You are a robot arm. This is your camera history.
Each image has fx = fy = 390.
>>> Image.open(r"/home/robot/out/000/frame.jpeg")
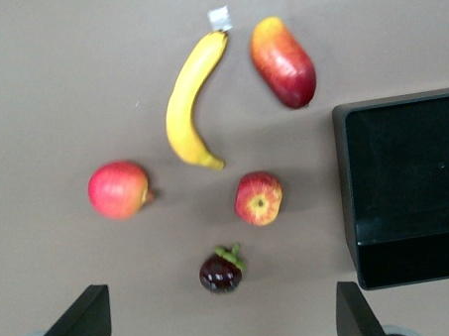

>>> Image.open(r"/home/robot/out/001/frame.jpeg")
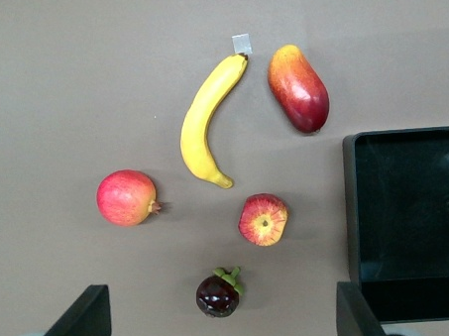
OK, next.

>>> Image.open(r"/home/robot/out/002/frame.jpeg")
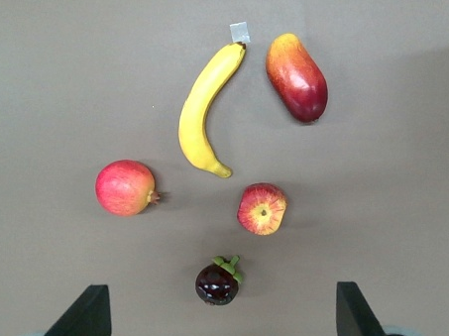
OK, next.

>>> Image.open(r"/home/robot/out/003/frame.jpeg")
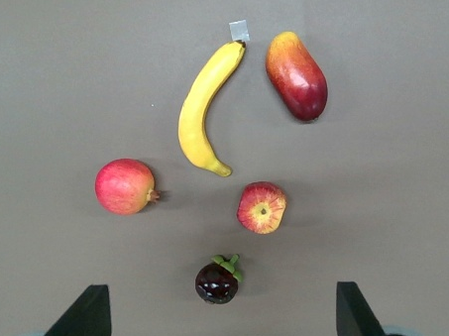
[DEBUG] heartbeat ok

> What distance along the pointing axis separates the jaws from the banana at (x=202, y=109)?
36.4 cm
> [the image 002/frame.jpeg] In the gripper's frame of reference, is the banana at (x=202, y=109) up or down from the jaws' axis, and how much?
up 8.1 cm
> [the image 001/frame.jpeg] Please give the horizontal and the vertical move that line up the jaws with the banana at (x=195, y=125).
left 6.3 cm, up 6.0 cm
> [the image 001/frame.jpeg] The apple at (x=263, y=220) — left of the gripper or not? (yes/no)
no
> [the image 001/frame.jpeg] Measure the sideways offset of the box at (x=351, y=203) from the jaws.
right 14.0 cm
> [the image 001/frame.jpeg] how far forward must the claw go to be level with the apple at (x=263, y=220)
33.4 cm
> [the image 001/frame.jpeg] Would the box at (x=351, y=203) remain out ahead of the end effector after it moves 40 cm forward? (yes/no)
no
